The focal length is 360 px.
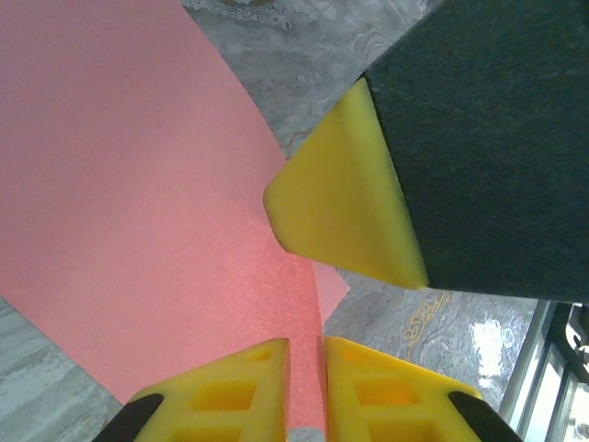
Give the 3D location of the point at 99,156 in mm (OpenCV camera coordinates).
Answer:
(-73, -24, 132)

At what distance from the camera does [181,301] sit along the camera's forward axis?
138 mm

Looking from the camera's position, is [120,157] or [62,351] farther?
[120,157]

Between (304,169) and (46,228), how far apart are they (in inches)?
3.90

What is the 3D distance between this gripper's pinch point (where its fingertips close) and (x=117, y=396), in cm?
7.2

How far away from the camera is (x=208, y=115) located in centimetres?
15.7

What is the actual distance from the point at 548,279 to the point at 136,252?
125 millimetres

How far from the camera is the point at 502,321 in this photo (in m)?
0.239

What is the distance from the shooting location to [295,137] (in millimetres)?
181

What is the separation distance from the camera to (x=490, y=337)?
0.230m

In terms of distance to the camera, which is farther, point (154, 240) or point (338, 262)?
point (154, 240)

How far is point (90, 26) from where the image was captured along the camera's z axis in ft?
0.455

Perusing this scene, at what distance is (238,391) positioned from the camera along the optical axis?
0.071 m

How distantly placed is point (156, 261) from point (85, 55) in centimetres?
8.3

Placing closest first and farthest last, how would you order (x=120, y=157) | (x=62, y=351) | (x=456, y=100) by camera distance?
(x=456, y=100)
(x=62, y=351)
(x=120, y=157)

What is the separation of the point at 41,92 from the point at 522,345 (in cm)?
30.3

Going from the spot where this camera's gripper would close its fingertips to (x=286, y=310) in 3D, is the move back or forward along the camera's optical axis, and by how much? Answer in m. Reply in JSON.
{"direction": "forward", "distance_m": 0.069}

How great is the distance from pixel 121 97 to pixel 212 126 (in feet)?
0.120

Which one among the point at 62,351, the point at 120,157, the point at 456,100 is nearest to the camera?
the point at 456,100

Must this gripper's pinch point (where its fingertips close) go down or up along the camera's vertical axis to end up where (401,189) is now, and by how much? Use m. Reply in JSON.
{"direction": "up", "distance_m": 0.040}

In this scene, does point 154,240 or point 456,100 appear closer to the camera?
point 456,100

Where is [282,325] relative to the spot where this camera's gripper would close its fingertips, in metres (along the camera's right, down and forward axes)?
(-0.008, 0.011, 0.067)

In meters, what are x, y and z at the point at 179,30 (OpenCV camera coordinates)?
(-0.053, -0.084, 0.158)

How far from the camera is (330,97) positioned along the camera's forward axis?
198 mm

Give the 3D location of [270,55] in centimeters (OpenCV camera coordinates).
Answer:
(-1.5, -8.4, 18.2)

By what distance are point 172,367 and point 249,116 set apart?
0.112m

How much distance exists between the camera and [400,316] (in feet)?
0.635
